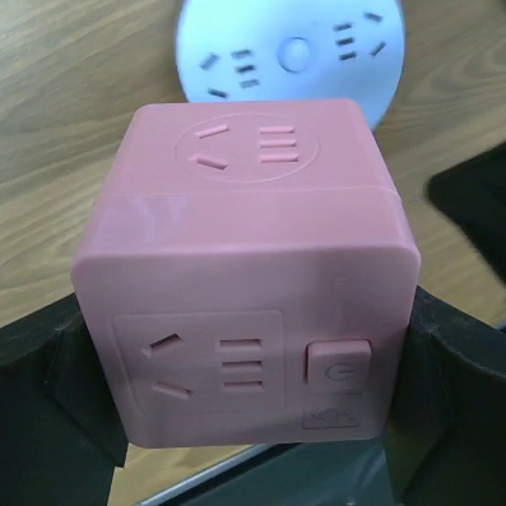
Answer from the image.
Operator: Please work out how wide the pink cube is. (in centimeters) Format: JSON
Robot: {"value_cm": 6.0}
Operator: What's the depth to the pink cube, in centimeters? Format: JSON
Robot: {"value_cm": 8.5}
